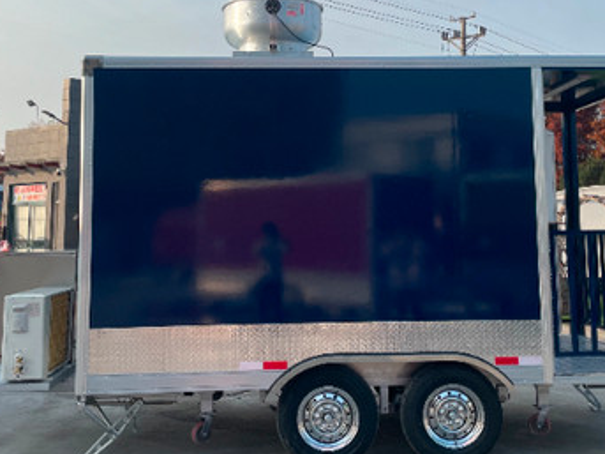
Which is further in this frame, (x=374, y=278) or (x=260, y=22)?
(x=260, y=22)

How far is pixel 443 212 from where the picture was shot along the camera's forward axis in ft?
21.6

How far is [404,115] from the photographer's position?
258 inches

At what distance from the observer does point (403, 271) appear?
21.4 ft

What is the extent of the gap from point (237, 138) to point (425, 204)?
160 cm

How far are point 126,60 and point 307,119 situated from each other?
152 cm

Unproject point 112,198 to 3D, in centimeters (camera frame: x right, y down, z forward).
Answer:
(-149, -23, 643)

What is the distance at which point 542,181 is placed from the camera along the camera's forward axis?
21.8 ft

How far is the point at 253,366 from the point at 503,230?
2276mm

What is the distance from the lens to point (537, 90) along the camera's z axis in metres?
6.66

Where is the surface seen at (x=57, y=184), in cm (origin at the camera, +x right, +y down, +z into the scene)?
(-913, -159, 3052)

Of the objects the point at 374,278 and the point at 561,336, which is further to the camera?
the point at 561,336

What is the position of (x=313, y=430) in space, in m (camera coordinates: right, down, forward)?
(0.09, 1.63, 6.73)

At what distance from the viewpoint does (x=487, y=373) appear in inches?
261

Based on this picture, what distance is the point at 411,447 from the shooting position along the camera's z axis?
7079 mm

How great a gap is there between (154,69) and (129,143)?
63cm

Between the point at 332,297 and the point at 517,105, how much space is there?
7.19 ft

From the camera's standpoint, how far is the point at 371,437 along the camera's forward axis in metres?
6.73

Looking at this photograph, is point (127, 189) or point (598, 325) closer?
point (127, 189)

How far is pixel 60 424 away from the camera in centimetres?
850

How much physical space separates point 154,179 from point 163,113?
1.73ft
